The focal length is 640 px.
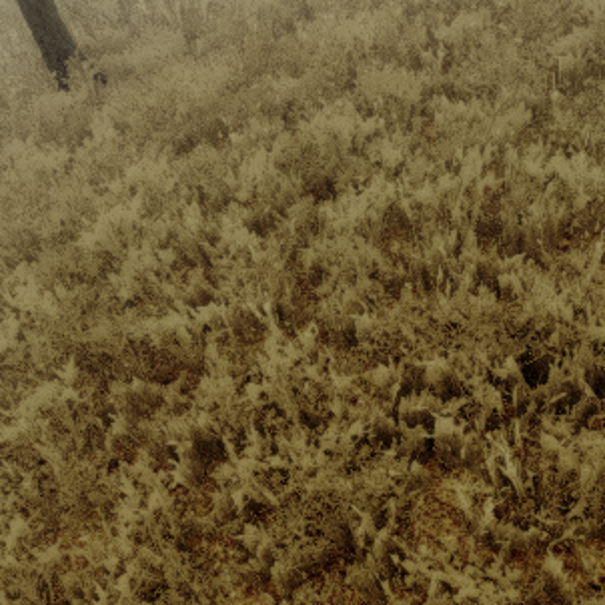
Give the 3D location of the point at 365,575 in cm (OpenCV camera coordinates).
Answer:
(28, 122, 274)

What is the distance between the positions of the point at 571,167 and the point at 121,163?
3.78m

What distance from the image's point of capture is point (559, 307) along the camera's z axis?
3278 mm

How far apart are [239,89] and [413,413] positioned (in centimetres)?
419

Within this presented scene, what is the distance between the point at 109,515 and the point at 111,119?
4.58 meters

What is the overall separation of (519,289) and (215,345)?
72.7 inches

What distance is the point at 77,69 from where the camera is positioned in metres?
7.38

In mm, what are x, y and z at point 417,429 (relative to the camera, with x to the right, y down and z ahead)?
(581, 660, 3223)

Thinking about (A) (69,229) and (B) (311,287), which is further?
(A) (69,229)

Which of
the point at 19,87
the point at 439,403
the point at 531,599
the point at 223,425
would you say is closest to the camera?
the point at 531,599

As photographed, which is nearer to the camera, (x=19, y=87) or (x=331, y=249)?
(x=331, y=249)

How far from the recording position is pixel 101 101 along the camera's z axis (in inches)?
297

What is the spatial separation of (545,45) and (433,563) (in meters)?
4.85

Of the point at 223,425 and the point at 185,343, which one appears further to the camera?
the point at 185,343

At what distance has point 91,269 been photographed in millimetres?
4869

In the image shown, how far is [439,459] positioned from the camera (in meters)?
3.44

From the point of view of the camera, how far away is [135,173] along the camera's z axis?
217 inches

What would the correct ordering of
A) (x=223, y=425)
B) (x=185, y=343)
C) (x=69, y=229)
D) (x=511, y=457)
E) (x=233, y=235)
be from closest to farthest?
1. (x=511, y=457)
2. (x=223, y=425)
3. (x=185, y=343)
4. (x=233, y=235)
5. (x=69, y=229)

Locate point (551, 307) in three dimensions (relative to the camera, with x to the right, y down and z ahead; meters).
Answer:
(1.29, 0.05, 3.39)

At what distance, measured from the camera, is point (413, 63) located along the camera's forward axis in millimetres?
6549

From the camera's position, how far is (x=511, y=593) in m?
2.52

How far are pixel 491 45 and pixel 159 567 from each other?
16.4 ft

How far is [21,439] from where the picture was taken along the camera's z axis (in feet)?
12.2
